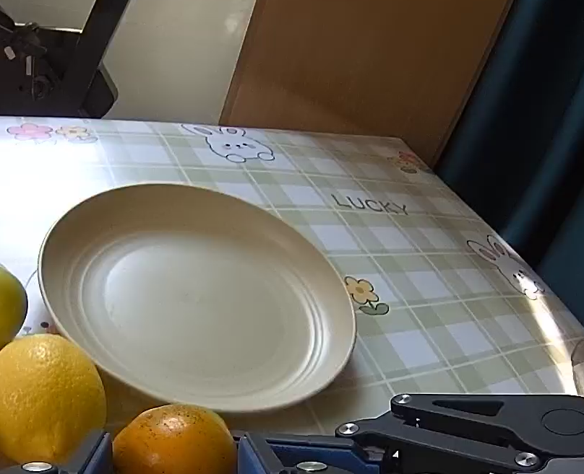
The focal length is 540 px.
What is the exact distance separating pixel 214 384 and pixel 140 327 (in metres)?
0.054

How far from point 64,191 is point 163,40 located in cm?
101.1

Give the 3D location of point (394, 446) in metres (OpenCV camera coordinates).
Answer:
(0.036, 0.067, 0.167)

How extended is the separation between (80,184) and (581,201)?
20.92 inches

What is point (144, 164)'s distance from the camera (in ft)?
1.447

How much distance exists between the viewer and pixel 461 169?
2.415ft

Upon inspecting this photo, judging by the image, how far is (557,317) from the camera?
50.1 cm

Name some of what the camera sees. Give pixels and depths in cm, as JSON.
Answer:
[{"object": "bare plate", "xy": [199, 304], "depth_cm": 32.2}]

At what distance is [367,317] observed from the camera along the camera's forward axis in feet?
1.248

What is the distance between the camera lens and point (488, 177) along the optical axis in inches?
27.87

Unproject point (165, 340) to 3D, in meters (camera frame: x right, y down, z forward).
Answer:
(-0.070, 0.057, 0.290)

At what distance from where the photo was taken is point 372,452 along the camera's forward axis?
0.563 feet

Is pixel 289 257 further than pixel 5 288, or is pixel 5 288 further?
pixel 289 257

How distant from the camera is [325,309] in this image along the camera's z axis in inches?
13.55

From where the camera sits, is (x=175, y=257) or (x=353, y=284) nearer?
(x=175, y=257)

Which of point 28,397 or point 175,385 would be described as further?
point 175,385

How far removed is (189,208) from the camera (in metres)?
0.376

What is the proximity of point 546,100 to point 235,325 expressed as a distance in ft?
1.745
